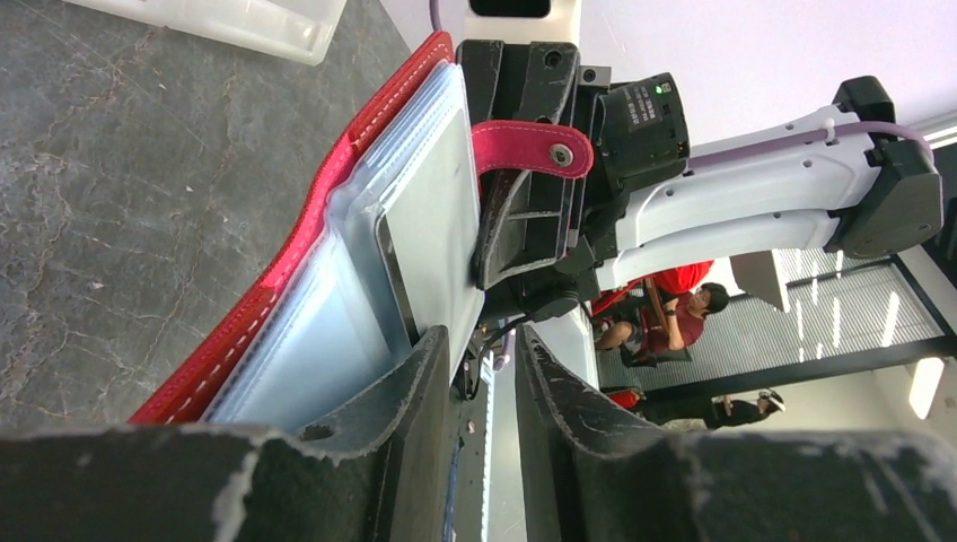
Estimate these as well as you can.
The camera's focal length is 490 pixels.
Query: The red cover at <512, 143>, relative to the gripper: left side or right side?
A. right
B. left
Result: A
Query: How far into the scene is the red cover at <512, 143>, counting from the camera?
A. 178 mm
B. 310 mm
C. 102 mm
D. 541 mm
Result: A
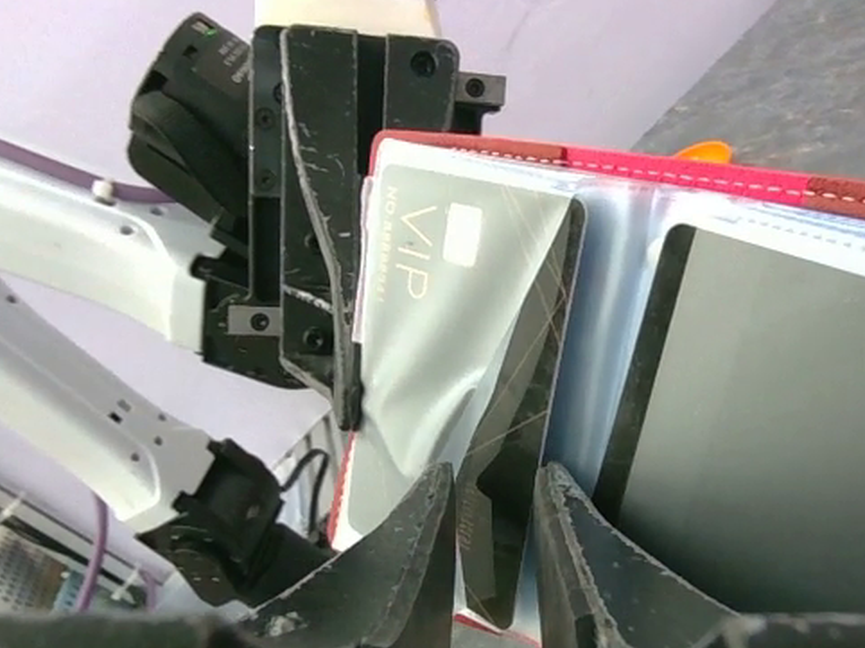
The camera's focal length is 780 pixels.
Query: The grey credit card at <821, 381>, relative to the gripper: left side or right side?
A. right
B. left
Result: A
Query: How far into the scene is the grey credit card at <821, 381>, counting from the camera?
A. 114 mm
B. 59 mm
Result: A
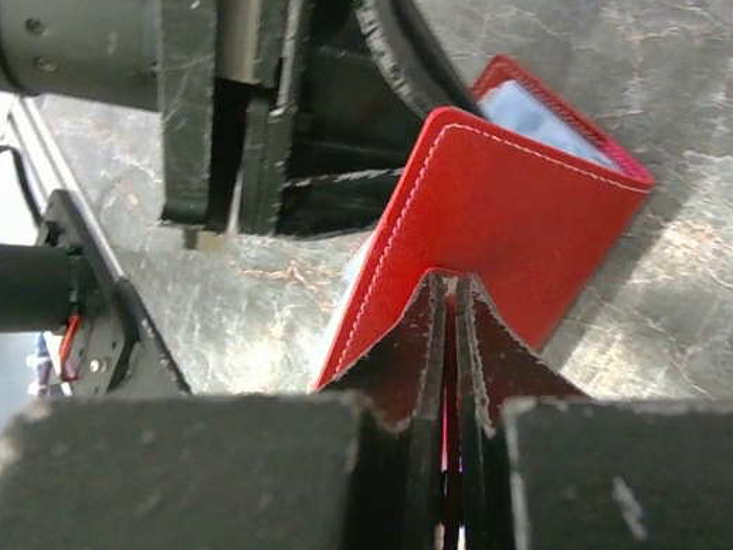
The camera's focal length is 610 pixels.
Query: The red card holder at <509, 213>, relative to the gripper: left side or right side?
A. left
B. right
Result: B
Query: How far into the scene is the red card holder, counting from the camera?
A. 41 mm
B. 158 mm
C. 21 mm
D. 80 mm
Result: B
